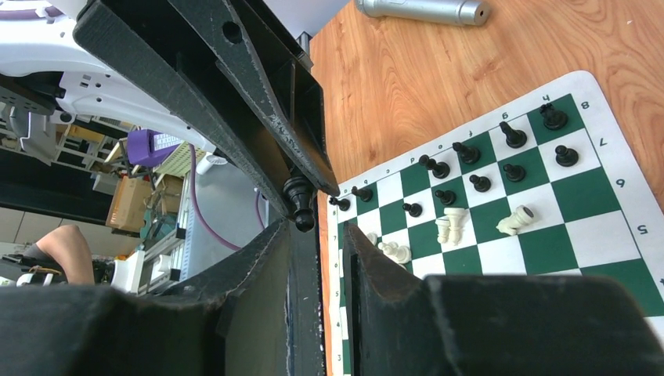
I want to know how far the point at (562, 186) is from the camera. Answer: ~27.9 cm
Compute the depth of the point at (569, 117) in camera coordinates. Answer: ~29.0 cm
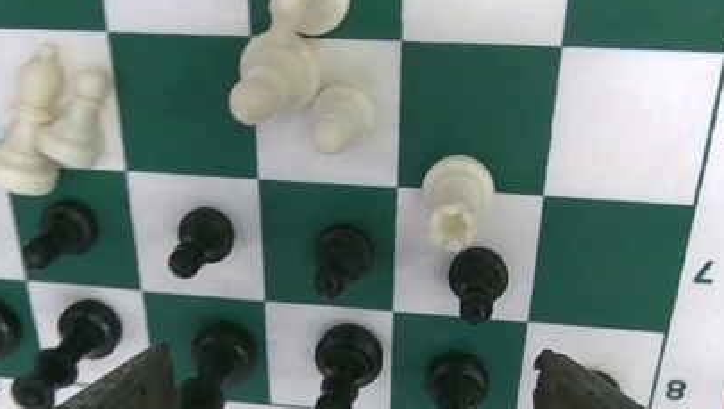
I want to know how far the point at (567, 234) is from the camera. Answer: ~19.9 cm
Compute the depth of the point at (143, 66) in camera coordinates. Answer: ~19.9 cm
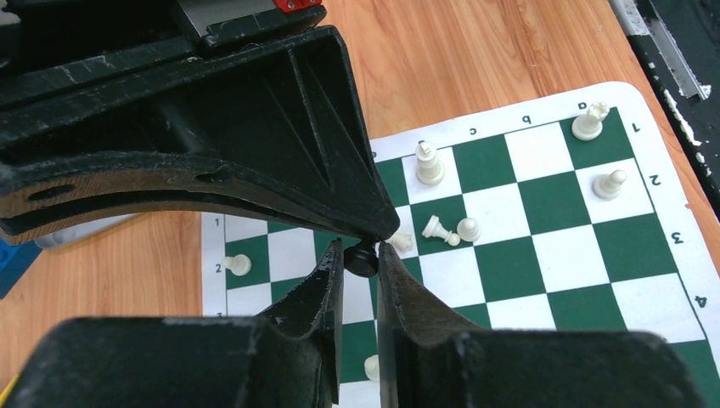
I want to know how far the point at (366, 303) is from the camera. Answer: ~25.1 cm
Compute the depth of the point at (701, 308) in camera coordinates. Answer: ~20.5 cm
